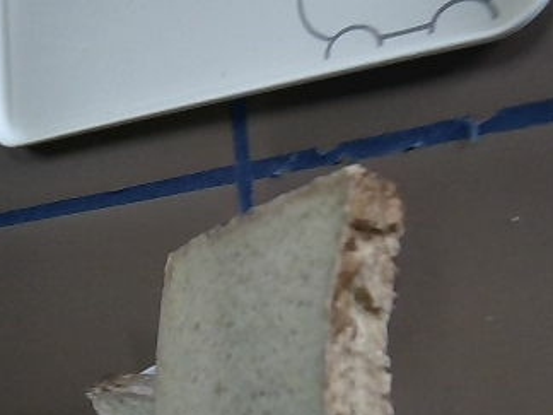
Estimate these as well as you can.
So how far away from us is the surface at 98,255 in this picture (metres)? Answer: approx. 0.486 m
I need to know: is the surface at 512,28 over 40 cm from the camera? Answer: no
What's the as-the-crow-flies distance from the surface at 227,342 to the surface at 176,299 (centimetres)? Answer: approx. 2.5 cm
